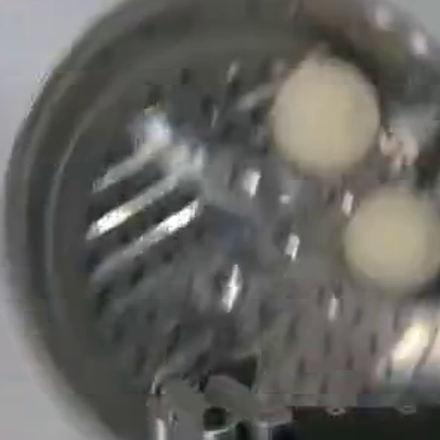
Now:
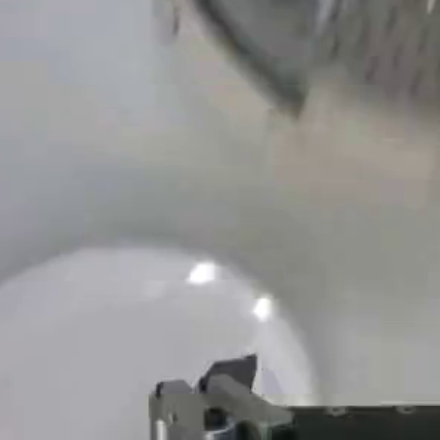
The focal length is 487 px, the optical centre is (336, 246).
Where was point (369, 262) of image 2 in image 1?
out of view
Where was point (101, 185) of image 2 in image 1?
out of view
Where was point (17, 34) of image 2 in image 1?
out of view
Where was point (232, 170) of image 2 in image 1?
hidden
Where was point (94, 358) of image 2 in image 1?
out of view
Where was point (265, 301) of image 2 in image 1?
out of view
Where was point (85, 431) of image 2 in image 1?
out of view
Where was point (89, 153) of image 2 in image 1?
[30, 438]
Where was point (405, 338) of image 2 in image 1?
out of view
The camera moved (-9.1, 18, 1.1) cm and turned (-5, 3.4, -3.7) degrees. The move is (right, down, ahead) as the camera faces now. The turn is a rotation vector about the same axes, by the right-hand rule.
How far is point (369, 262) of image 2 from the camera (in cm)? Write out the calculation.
In image 1: out of view, so can't triangulate
Estimated depth ≈ 48.1 cm
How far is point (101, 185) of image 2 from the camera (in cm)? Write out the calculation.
In image 1: out of view, so can't triangulate
Estimated depth ≈ 38.5 cm
